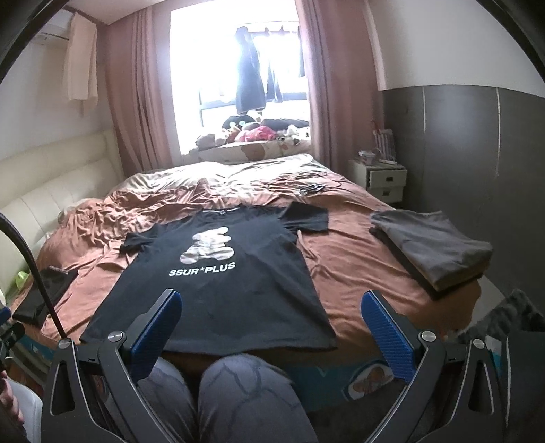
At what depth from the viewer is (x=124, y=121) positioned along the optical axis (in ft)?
4.97

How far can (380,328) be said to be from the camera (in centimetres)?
8.6

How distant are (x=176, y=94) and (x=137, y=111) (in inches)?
15.34

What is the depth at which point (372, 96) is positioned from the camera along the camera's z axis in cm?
163.9

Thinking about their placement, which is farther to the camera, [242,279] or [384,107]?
[384,107]

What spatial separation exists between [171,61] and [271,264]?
2042mm

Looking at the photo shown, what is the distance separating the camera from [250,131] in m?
1.94

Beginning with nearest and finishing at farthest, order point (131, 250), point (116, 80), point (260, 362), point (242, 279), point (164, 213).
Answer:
point (260, 362) → point (242, 279) → point (131, 250) → point (164, 213) → point (116, 80)

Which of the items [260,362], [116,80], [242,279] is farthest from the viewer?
[116,80]

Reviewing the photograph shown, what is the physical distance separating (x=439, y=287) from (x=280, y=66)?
2449 millimetres

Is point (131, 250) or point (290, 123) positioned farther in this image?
point (290, 123)

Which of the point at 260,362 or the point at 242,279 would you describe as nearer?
the point at 260,362

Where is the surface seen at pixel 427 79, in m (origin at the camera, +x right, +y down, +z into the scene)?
(1.198, -1.110, 1.128)

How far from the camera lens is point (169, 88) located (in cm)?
151.7

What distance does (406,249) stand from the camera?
416mm

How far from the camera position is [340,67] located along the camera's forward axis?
1.50m

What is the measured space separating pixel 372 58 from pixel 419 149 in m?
0.98

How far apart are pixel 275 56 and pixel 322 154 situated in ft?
4.25

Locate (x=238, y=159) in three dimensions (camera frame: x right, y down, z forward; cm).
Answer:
(-28.4, -52.5, 181.2)

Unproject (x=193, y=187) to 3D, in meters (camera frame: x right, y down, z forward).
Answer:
(-0.416, -0.181, 1.109)

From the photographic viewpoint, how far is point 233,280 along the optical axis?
1.401 feet

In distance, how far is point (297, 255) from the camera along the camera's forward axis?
47.7 cm

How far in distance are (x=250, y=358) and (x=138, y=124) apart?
198.4 centimetres
